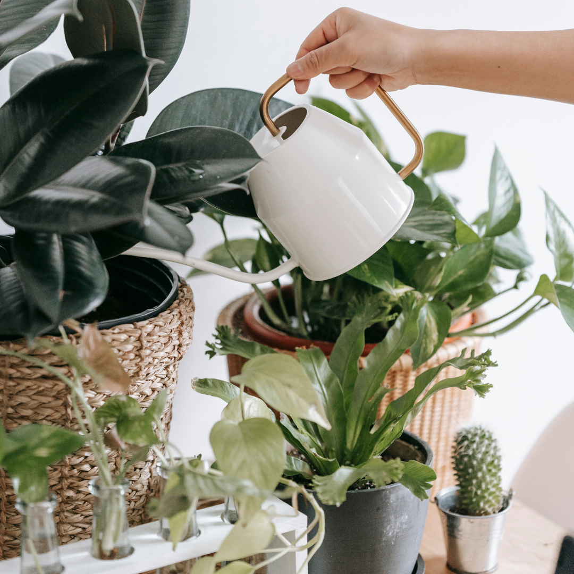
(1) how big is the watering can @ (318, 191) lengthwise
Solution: 305 millimeters
